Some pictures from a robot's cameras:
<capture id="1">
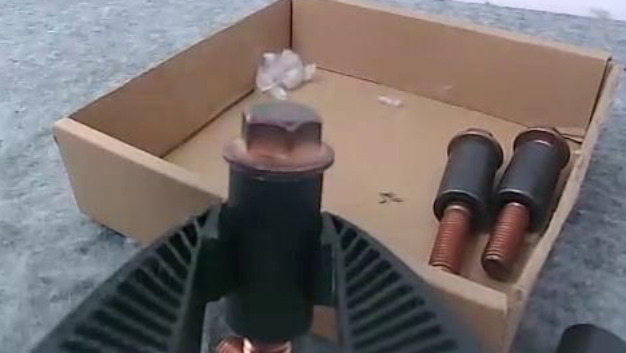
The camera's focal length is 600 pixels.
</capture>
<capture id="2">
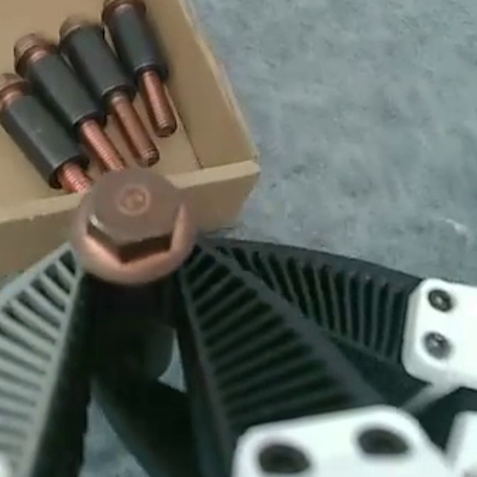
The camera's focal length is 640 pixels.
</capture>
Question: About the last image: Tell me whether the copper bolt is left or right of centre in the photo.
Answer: Left.

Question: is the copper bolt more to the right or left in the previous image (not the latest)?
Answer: Right.

